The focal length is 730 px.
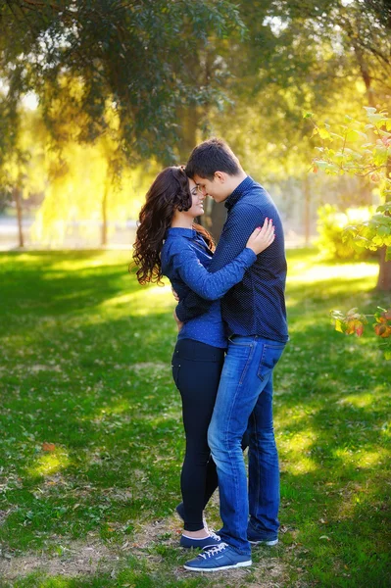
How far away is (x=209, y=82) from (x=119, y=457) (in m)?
6.12

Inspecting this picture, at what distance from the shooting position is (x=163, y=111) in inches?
335

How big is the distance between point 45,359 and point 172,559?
227 inches

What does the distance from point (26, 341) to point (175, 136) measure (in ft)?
12.7

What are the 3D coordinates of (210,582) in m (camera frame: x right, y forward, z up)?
(0.08, 3.87, -1.53)

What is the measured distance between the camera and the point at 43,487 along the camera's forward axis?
207 inches

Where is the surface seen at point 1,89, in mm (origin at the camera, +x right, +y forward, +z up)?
(-3198, 12055, 3368)

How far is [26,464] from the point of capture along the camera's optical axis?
5.67 meters

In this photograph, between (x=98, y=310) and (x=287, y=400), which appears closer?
(x=287, y=400)

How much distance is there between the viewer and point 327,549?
423 cm

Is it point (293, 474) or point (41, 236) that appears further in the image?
point (41, 236)

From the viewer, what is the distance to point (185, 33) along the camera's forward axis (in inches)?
382

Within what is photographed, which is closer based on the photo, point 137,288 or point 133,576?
point 133,576

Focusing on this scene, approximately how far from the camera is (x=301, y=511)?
15.8 ft

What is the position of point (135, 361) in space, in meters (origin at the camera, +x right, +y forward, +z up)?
(-0.78, 9.53, -0.87)

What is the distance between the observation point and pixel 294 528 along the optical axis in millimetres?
4562

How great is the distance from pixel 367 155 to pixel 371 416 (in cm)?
347

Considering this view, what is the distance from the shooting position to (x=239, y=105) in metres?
14.6

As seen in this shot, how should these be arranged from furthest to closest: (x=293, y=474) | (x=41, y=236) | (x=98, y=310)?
(x=41, y=236), (x=98, y=310), (x=293, y=474)

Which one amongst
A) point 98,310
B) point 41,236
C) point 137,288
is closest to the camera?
point 98,310

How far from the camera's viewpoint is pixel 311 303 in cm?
1365

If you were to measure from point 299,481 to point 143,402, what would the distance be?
8.66 feet

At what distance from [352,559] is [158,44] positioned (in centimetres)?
584
